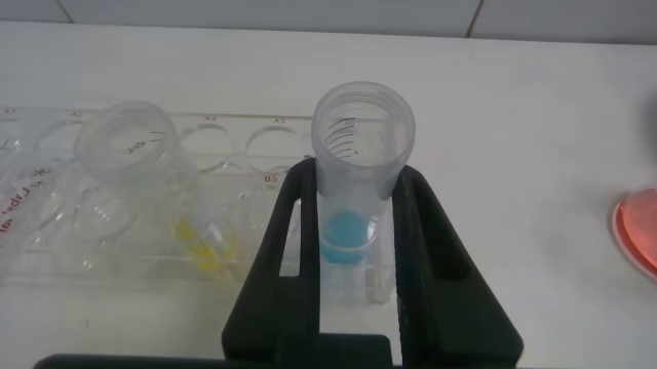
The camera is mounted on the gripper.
Input: Camera-to-point (614, 214) range?
[1] 12.8 cm
[2] 23.2 cm
Output: 2
Input: Camera-to-point (55, 166) range?
[1] 11.6 cm
[2] 24.6 cm
Output: 2
Input: Camera-to-point (595, 36) range?
[1] 32.6 cm
[2] 65.7 cm
Output: 1
